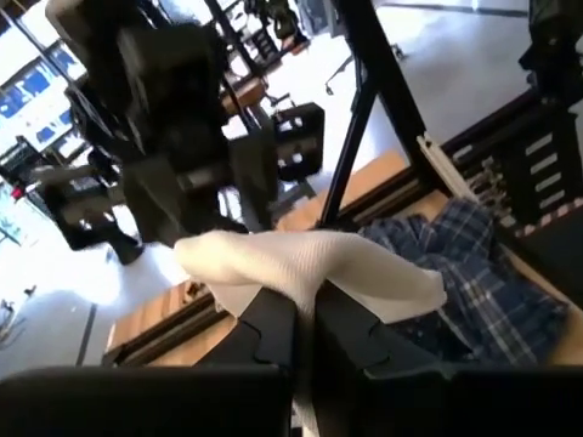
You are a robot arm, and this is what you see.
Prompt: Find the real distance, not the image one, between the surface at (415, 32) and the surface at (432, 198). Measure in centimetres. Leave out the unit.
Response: 313.7

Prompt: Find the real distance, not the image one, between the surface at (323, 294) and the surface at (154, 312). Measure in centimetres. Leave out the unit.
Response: 84.6

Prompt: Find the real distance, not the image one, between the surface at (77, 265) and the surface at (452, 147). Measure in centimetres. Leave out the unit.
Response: 392.6

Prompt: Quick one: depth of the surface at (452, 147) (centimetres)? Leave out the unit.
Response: 68.9

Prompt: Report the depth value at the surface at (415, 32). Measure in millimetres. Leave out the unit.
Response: 3303

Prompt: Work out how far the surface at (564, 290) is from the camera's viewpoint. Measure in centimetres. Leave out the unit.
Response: 45.2

